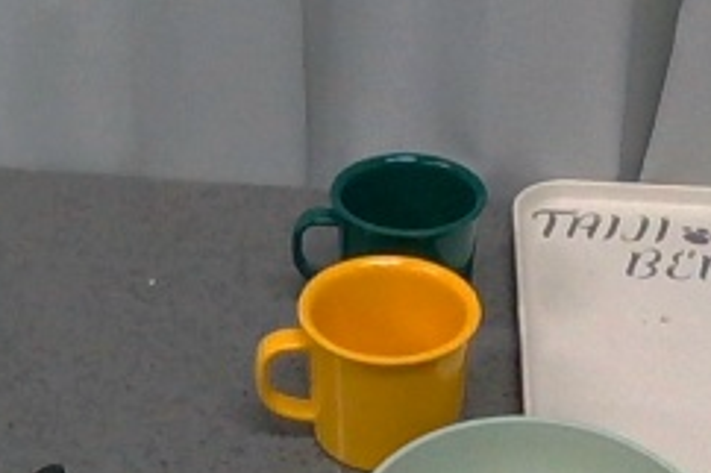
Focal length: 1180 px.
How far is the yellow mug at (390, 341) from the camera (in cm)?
51.8
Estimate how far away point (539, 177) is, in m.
0.72
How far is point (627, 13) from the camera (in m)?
0.66
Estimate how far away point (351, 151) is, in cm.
72.1
